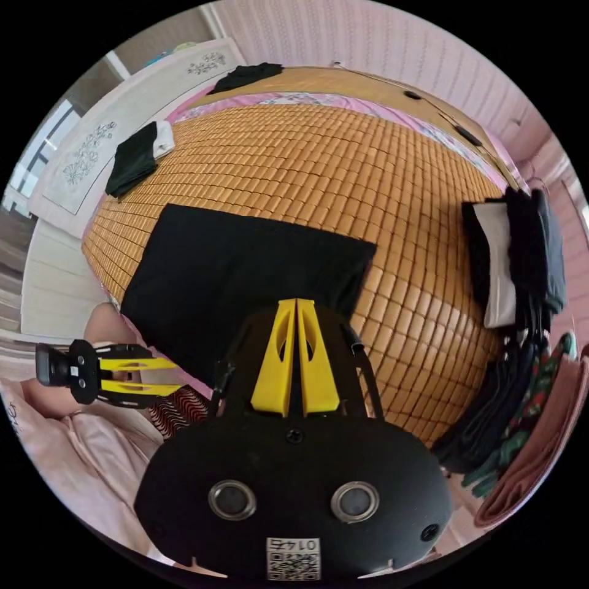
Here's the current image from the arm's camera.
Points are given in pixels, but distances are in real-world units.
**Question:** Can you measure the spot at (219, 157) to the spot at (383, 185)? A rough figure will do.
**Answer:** Looks like 0.34 m.

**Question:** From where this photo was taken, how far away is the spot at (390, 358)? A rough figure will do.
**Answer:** Looks like 0.19 m.

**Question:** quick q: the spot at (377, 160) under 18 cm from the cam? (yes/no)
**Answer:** No

